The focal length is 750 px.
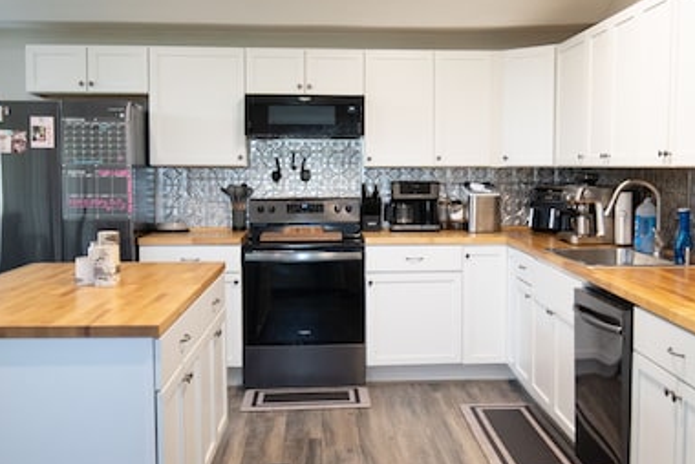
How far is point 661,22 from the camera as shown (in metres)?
3.07

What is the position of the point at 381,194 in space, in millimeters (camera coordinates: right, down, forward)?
(236, -257, 5156)

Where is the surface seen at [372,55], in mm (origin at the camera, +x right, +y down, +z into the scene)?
(160, -1118, 4766)

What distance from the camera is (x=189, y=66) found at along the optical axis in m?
4.73

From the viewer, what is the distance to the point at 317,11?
15.4 ft

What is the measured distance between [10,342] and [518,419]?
8.58ft

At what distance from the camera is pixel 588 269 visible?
307cm

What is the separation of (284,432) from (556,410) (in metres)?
1.35

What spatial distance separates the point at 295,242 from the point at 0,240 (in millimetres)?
1687

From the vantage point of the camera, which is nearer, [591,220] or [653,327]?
[653,327]

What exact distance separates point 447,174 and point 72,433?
3432mm

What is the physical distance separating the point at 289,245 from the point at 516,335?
1.43m

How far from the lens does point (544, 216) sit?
15.7ft

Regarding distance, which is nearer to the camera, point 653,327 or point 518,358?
point 653,327

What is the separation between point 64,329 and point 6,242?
2.55 m

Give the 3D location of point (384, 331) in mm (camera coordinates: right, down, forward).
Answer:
(230, 603, 4548)

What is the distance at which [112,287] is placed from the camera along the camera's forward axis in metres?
2.91

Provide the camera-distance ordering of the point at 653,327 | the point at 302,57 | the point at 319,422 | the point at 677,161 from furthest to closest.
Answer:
the point at 302,57 > the point at 319,422 > the point at 677,161 > the point at 653,327

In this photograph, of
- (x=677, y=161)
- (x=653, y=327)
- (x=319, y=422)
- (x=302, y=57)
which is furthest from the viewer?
(x=302, y=57)

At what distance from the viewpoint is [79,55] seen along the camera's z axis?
4.71 m

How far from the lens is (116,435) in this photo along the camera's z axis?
2260mm

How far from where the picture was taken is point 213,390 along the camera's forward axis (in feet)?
10.6

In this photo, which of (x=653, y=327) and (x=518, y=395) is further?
(x=518, y=395)
